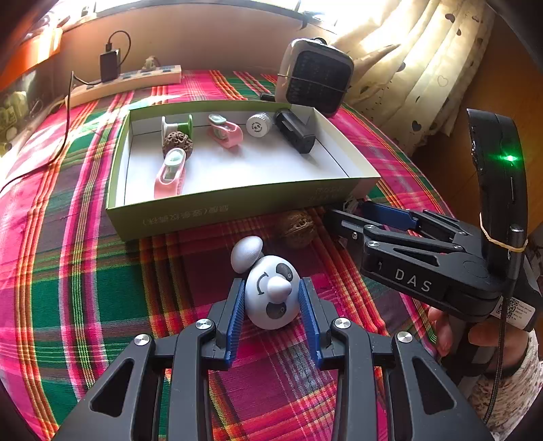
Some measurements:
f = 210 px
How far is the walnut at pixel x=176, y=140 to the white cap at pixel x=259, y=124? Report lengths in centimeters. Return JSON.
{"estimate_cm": 10.0}
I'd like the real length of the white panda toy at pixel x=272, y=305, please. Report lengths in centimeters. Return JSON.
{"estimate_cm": 5.6}
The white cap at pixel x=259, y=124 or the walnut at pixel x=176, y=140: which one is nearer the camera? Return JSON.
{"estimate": "walnut"}
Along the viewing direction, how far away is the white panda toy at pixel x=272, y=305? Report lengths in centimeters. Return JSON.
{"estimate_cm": 11.0}
